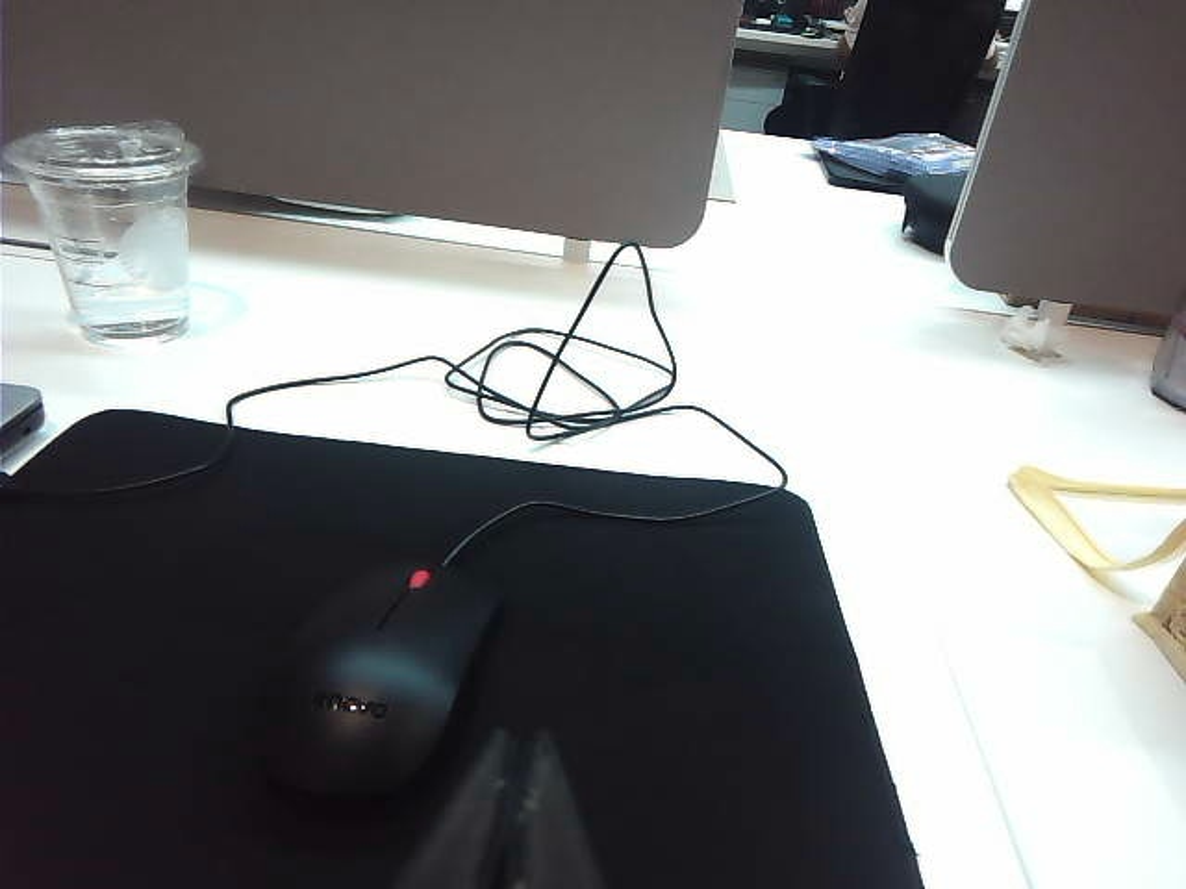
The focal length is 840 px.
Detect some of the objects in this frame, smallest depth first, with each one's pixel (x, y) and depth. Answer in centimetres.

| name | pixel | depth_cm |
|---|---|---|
| black computer mouse | [365, 689] | 25.2 |
| black mouse pad | [697, 689] | 30.4 |
| clear plastic cup | [112, 200] | 44.2 |
| beige strap | [1034, 488] | 46.1 |
| silver laptop | [1075, 193] | 63.7 |
| silver laptop | [580, 119] | 64.7 |
| blue plastic package | [905, 154] | 106.9 |
| black office chair | [912, 65] | 251.6 |

